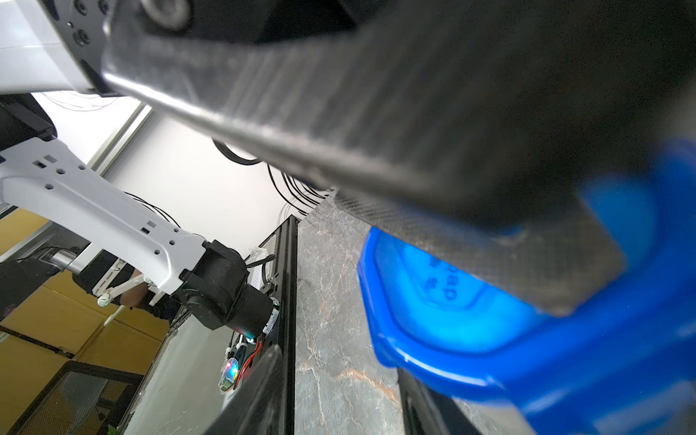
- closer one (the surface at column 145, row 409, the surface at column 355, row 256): the surface at column 355, row 256
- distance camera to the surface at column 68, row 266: 24.2 inches
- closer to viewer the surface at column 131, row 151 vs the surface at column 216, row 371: the surface at column 216, row 371
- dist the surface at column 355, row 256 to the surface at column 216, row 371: 12.2 inches
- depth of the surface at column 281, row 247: 22.6 inches
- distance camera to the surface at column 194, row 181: 23.5 inches
